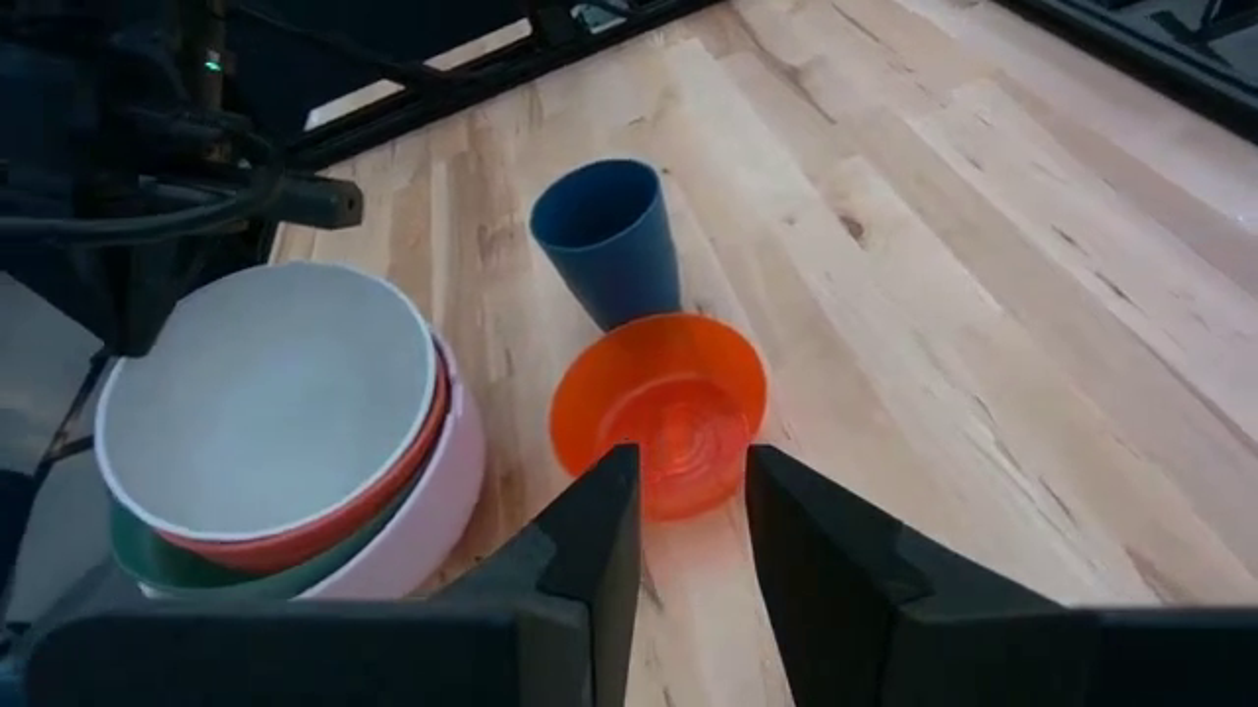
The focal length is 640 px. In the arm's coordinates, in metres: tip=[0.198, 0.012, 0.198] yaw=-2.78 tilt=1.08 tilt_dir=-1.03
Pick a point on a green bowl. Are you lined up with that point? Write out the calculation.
Green bowl: at (171, 570)
Spot straight below the gripper: below the image
Offset right in the image ≈ -0.271 m
Offset up in the image ≈ 0.055 m
Image right, in the arm's axes = (cos(yaw), sin(yaw)) = (cos(-2.78), sin(-2.78)) = (-0.935, -0.354)
Image up, in the arm's axes = (-sin(yaw), cos(yaw)) = (0.354, -0.935)
Move = offset right · image right + offset up · image up = -0.271 · (-0.935, -0.354) + 0.055 · (0.354, -0.935) = (0.273, 0.045) m
Target = tip + move = (0.198, 0.012) + (0.273, 0.045) = (0.471, 0.057) m
Distance to move = √(0.273² + 0.045²) = 0.277 m
Lined up (within 0.02 m)? 0.277 ≥ 0.02, so no
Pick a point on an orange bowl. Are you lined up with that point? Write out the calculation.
Orange bowl: at (661, 391)
Spot straight below the gripper: below the image
Offset right in the image ≈ -0.061 m
Offset up in the image ≈ 0.181 m
Image right, in the arm's axes = (cos(yaw), sin(yaw)) = (cos(-2.78), sin(-2.78)) = (-0.935, -0.354)
Image up, in the arm's axes = (-sin(yaw), cos(yaw)) = (0.354, -0.935)
Move = offset right · image right + offset up · image up = -0.061 · (-0.935, -0.354) + 0.181 · (0.354, -0.935) = (0.121, -0.148) m
Target = tip + move = (0.198, 0.012) + (0.121, -0.148) = (0.319, -0.136) m
Distance to move = √(0.121² + (-0.148)²) = 0.191 m
Lined up (within 0.02 m)? 0.191 ≥ 0.02, so no
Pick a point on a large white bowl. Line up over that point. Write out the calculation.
Large white bowl: at (264, 415)
Spot straight below the gripper: below the image
Offset right in the image ≈ -0.267 m
Offset up in the image ≈ 0.147 m
Image right, in the arm's axes = (cos(yaw), sin(yaw)) = (cos(-2.78), sin(-2.78)) = (-0.935, -0.354)
Image up, in the arm's axes = (-sin(yaw), cos(yaw)) = (0.354, -0.935)
Move = offset right · image right + offset up · image up = -0.267 · (-0.935, -0.354) + 0.147 · (0.354, -0.935) = (0.302, -0.043) m
Target = tip + move = (0.198, 0.012) + (0.302, -0.043) = (0.500, -0.031) m
Distance to move = √(0.302² + (-0.043)²) = 0.305 m
Lined up before moving (within 0.02 m)? 0.305 ≥ 0.02, so no
